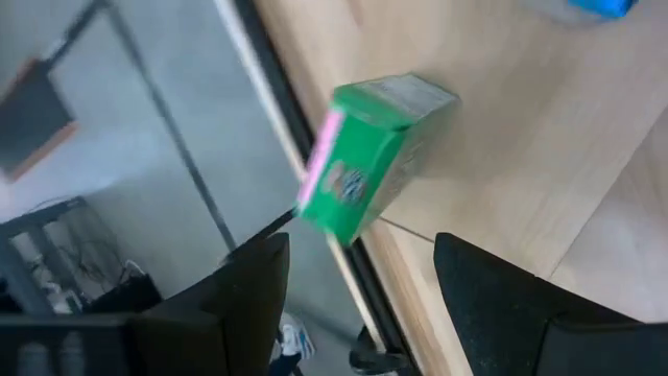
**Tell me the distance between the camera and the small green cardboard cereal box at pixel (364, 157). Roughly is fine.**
15 cm

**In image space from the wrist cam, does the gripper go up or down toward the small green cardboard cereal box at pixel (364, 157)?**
up

